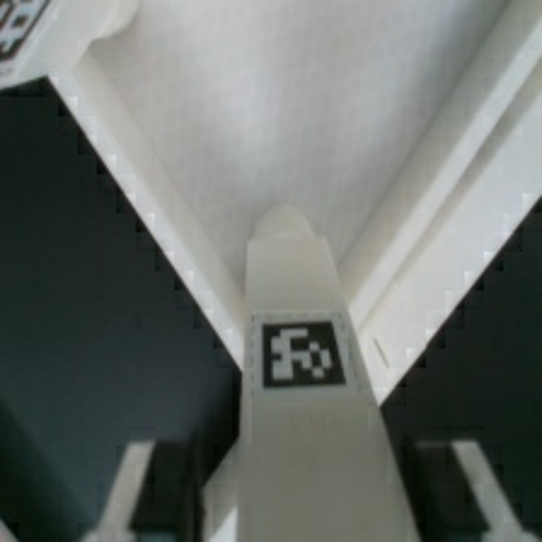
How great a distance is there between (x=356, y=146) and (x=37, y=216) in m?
0.144

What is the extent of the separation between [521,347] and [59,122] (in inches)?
8.98

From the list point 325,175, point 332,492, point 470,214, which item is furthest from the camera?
point 325,175

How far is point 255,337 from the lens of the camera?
0.106 meters

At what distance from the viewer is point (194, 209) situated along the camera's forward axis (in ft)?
0.570

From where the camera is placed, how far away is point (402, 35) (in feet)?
0.534

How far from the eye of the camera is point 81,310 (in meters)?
0.182

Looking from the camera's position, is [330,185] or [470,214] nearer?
[470,214]

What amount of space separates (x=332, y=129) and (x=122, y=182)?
0.088 m

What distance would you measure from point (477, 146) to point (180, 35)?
0.398ft

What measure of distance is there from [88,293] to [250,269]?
9.3 cm

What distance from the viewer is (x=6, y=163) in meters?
0.167

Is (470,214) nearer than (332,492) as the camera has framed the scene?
No

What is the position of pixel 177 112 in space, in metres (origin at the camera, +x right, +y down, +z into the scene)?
(-0.042, -0.037, 0.165)

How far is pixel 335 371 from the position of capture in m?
0.096

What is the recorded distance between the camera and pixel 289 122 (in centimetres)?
16.8

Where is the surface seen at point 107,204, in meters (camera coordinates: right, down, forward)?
(-0.075, -0.016, 0.173)

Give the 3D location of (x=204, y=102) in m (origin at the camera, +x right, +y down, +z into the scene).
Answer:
(-0.030, -0.040, 0.165)

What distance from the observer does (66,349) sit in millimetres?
186

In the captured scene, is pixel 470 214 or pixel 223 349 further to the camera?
pixel 223 349

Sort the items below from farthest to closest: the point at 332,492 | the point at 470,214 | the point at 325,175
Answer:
the point at 325,175
the point at 470,214
the point at 332,492

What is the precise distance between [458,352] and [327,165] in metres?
0.088

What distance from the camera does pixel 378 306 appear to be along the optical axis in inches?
6.34
